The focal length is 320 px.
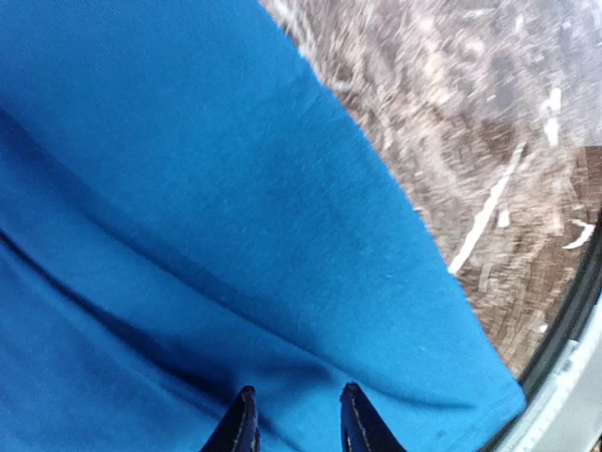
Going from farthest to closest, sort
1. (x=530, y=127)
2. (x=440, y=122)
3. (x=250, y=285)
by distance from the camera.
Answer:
(x=530, y=127) > (x=440, y=122) > (x=250, y=285)

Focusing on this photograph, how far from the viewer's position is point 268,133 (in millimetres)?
94

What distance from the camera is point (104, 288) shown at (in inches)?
3.14

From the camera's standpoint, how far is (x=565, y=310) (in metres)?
0.173

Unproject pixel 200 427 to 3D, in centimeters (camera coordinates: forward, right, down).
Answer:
(8.7, -2.9, 6.4)

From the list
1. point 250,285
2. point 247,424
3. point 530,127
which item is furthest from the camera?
point 530,127

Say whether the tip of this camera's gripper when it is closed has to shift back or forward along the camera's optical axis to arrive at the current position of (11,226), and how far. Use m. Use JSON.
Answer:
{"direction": "back", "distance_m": 0.023}

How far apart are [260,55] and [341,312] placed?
0.285ft

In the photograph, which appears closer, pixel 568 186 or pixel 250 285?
pixel 250 285

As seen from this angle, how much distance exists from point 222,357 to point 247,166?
5.7 cm

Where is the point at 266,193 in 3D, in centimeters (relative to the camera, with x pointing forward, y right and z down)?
(9.4, -0.8, -1.0)

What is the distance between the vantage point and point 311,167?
9.8cm

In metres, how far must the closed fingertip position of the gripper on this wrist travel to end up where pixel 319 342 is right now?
0.019

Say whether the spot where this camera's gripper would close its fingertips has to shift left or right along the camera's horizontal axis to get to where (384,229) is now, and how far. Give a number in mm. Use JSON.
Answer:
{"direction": "right", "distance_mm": 28}

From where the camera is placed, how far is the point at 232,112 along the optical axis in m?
0.091

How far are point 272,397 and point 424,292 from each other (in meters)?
0.066

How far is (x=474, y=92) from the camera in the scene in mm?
126

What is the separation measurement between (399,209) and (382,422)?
7.0 cm

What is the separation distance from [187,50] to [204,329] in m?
0.085

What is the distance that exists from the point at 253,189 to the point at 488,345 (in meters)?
0.126

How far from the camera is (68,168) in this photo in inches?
2.98

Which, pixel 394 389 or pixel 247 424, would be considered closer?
pixel 247 424

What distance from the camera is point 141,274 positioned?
0.273ft

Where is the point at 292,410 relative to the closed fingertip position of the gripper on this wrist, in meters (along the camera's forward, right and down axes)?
(0.008, -0.003, 0.009)

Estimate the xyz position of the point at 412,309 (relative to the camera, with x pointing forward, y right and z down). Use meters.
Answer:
(0.110, 0.044, 0.030)

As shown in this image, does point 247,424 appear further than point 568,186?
No

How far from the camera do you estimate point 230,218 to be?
3.57 inches
